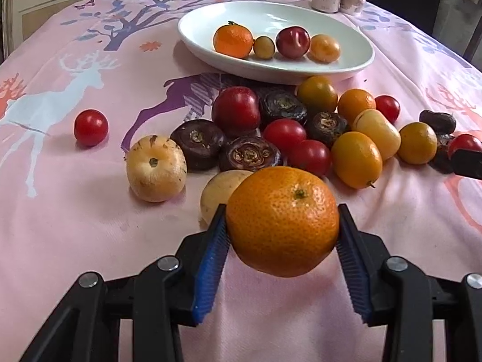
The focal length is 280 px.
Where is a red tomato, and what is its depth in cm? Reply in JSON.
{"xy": [89, 124], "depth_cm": 17.7}
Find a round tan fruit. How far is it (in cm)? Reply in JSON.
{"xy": [154, 161], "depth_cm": 15.2}
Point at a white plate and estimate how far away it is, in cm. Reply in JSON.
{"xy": [267, 19], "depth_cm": 41.9}
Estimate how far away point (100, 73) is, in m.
0.26
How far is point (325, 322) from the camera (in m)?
0.11
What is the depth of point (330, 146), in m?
0.21
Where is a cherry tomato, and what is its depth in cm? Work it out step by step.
Location: (386, 104)
Edge pixels: (378, 96), (398, 116)
Apparent size = √((398 - 378)² + (116 - 96)²) = 28 px
Physical size ≈ 2.8 cm
Depth = focal length · physical size / apparent size = 280 · 2.8 / 28 = 28.0 cm
